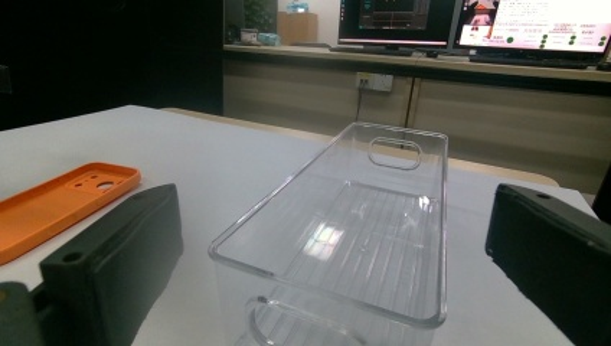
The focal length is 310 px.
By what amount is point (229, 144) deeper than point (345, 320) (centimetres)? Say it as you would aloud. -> Thirty-six centimetres.
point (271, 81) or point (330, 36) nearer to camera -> Point (271, 81).
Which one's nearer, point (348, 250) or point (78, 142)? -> Point (348, 250).
